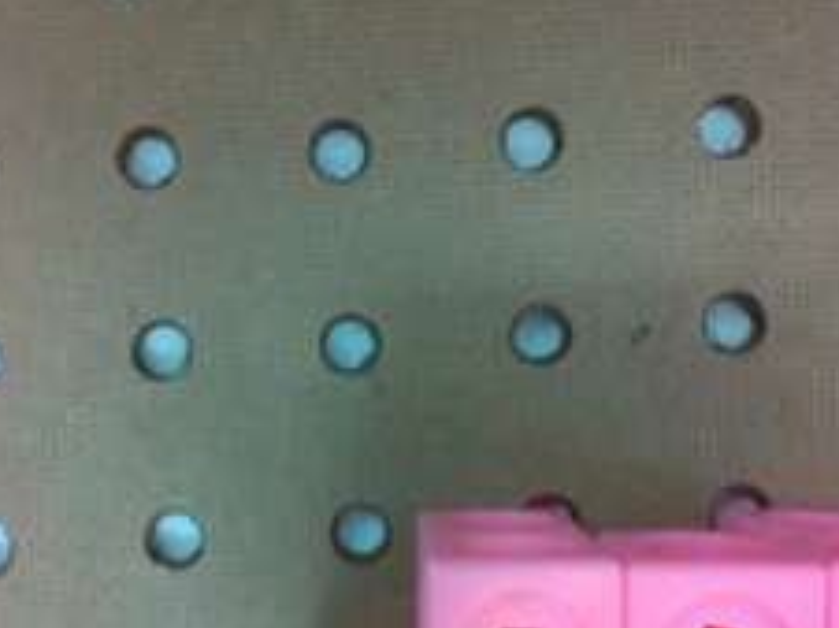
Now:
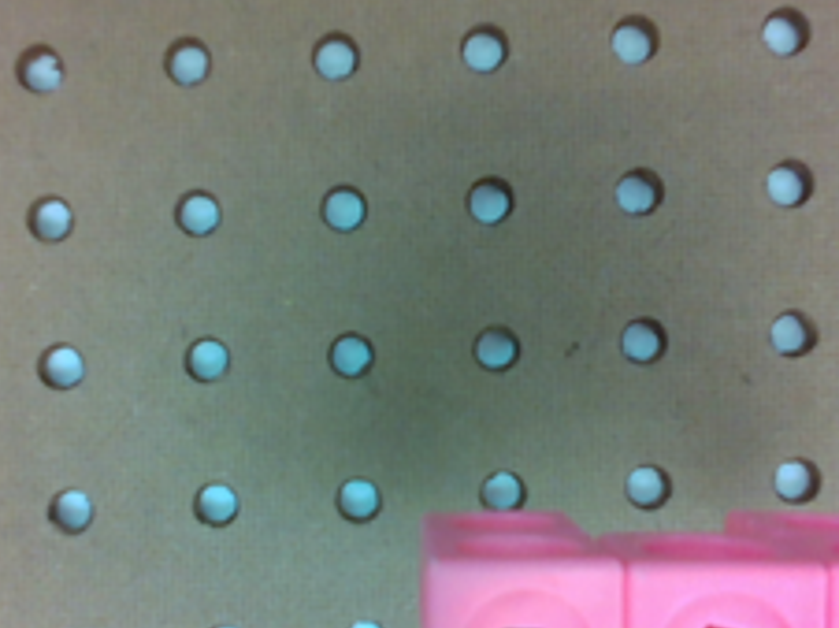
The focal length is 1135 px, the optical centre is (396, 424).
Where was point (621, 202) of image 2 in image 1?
[705, 140]
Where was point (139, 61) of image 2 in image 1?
out of view
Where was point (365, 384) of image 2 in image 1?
[369, 381]
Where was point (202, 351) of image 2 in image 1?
[155, 338]
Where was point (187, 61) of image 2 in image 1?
out of view
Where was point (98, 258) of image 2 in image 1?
[18, 217]
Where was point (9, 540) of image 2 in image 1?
out of view
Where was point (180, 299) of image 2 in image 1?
[125, 270]
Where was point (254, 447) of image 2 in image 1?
[223, 464]
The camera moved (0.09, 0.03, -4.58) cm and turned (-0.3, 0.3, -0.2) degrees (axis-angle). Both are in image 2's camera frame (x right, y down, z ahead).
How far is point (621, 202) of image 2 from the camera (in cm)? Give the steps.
Same point in image 1: (705, 140)
Lens distortion: small
Corrected for the turn = (705, 140) rotated by (0.3, -0.3, 0.2) degrees = (700, 135)
Disparity in x = 700 − 621 = 79 px
Pixels from centre = 700 − 396 = 304 px
Depth = (focal length × move right − pixels from centre × move ahead) ÷ disparity = (1135 × 0.09 − 304 × (-4.58)) ÷ 79 = (102.15 − (-1392.32)) ÷ 79 = 1494.47 ÷ 79 = 18.9 cm
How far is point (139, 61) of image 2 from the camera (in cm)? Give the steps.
Same point in image 1: out of view, so can't triangulate
Depth by eye ≈ 19.2 cm
